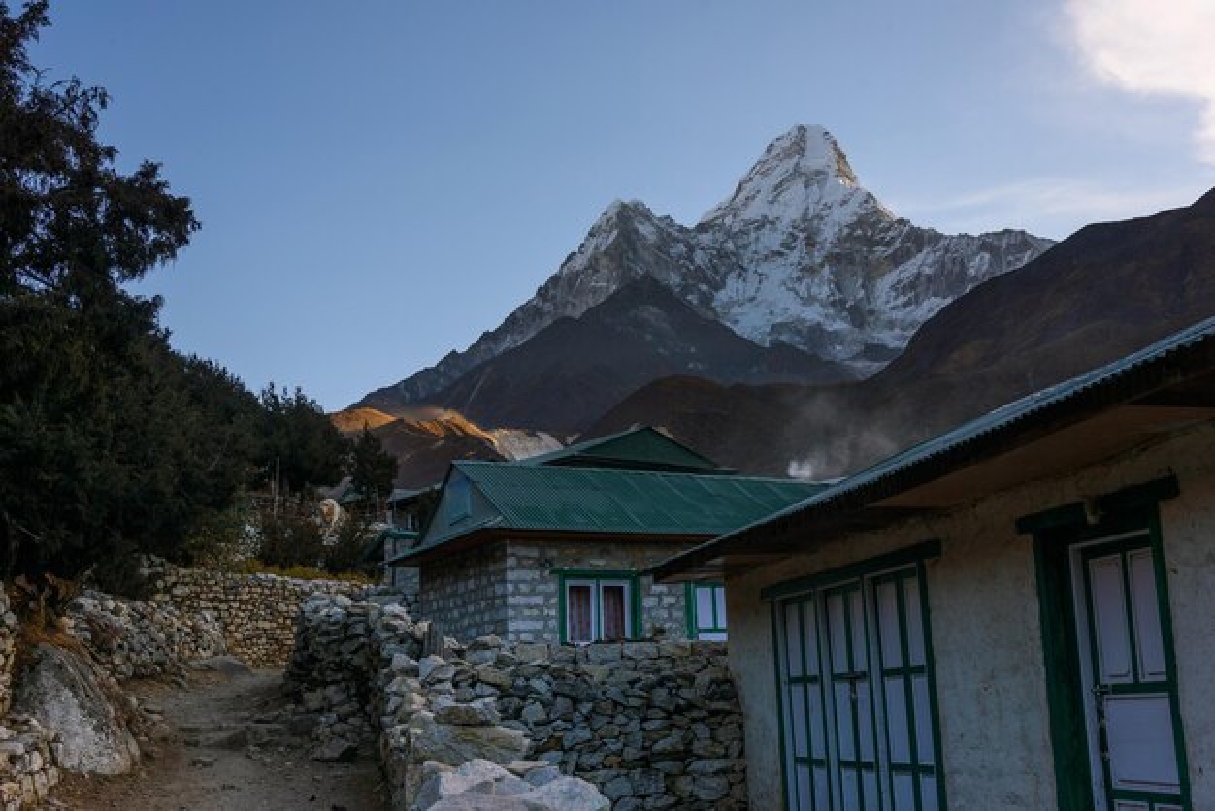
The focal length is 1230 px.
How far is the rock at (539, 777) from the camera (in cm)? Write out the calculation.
Edges: (527, 781), (558, 768)
Physical size ≈ 26.7 cm
Size in the image = √((558 − 527)² + (781 − 768)²) = 34 px
Distance = focal length × physical size ÷ size in the image = 1230 × 26.7 ÷ 34 = 965.9 cm
